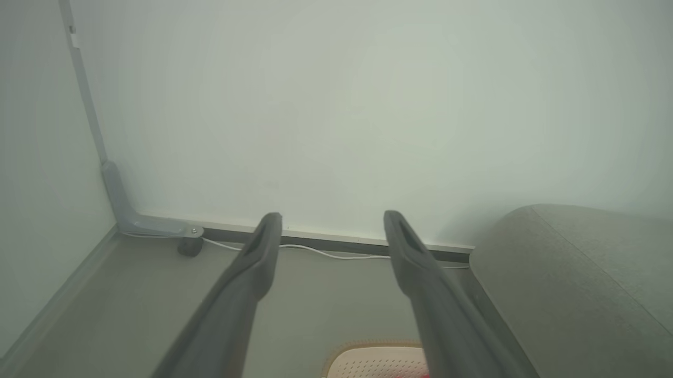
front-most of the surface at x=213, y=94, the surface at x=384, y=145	the surface at x=213, y=94
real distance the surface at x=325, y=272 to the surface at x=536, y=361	51 cm
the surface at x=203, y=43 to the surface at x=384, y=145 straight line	44 cm
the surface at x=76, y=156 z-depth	48 cm
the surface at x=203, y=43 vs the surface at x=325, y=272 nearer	the surface at x=203, y=43
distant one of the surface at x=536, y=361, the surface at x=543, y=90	the surface at x=543, y=90
